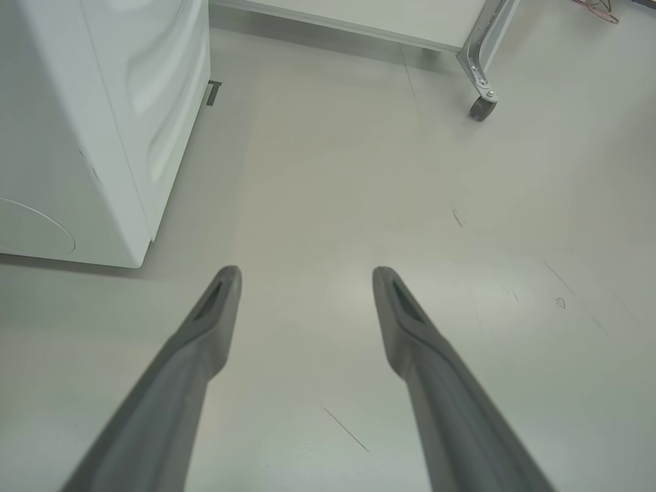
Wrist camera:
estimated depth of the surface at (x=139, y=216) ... 33.4 cm
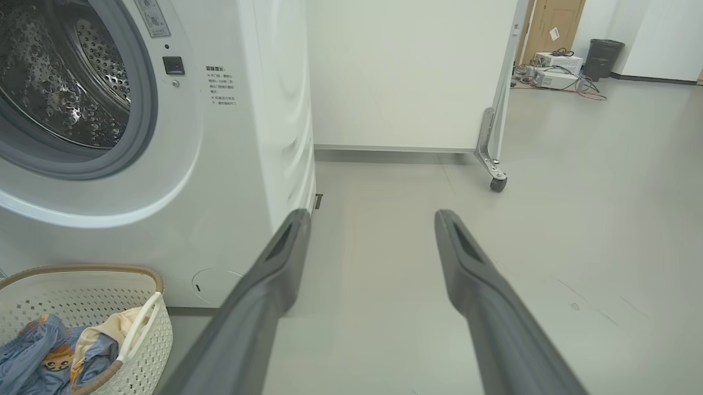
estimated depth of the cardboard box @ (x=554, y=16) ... 253.3 cm
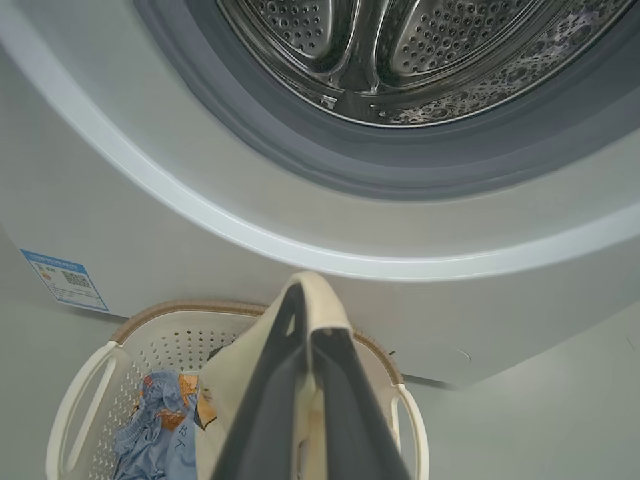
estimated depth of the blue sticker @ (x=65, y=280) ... 34.2 cm
